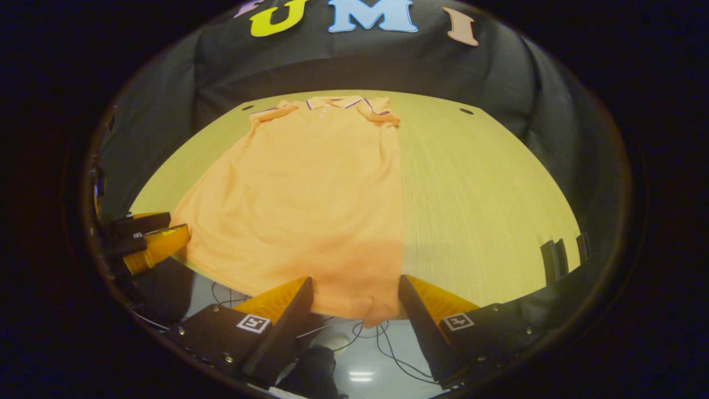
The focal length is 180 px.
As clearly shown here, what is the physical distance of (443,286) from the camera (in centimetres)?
12.8

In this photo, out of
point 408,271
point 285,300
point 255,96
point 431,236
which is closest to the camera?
point 285,300

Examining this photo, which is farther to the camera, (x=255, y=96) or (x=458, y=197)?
(x=255, y=96)

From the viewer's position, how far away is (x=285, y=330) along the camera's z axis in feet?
0.216

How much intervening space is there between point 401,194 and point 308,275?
142 mm

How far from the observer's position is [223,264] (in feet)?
0.452

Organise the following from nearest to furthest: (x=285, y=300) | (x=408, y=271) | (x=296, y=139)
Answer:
(x=285, y=300) < (x=408, y=271) < (x=296, y=139)

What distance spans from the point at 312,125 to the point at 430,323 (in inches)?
15.73

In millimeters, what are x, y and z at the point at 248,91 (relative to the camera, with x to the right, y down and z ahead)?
(-528, -614, 612)

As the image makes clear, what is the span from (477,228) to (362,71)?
73.3 centimetres

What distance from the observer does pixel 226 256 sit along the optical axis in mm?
144

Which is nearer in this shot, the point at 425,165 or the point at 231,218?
the point at 231,218

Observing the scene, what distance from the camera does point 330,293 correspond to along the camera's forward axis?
13.1 cm

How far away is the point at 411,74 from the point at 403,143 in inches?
21.30

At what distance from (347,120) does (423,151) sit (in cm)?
18.5

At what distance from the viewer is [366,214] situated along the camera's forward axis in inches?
7.20

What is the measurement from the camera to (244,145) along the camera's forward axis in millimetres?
290

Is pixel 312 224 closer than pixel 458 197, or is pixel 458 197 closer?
pixel 312 224

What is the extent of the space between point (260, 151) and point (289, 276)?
0.249 meters

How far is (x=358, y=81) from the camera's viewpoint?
577 mm

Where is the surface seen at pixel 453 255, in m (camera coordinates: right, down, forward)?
(0.098, 0.062, 0.149)

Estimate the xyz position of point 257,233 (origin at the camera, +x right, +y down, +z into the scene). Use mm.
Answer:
(-102, 40, 165)

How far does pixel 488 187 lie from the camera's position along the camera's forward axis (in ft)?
0.707
